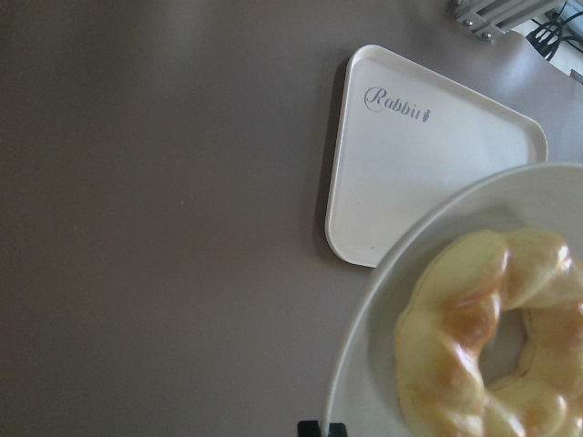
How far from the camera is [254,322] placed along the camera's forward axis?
0.366m

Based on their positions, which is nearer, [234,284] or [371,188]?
[234,284]

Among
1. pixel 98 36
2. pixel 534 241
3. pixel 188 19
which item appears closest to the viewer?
pixel 534 241

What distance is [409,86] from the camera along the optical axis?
45.9 cm

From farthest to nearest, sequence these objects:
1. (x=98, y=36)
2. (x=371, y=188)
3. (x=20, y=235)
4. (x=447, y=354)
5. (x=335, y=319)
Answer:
(x=371, y=188), (x=335, y=319), (x=98, y=36), (x=20, y=235), (x=447, y=354)

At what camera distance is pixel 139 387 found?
322 millimetres

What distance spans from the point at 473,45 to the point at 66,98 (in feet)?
1.473

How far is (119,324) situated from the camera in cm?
31.8

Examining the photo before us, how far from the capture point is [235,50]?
0.373m

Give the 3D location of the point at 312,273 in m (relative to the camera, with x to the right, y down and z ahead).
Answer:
(0.019, 0.049, 0.394)

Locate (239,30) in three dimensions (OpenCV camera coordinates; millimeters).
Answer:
(-47, -169, 376)

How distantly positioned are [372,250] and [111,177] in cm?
24.8

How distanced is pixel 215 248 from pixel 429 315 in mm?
210

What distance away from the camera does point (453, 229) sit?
7.86 inches

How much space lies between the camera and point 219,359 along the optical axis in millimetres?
350

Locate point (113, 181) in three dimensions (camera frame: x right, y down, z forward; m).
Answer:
(-0.136, -0.030, 0.322)

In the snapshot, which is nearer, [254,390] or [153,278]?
[153,278]

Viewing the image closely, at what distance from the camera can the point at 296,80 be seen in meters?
0.399

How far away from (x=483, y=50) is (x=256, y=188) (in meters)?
0.352

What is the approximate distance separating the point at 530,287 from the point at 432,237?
0.168ft

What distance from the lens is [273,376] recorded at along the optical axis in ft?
1.216

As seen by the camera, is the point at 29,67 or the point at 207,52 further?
the point at 207,52

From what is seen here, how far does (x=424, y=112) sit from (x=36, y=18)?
0.370 m
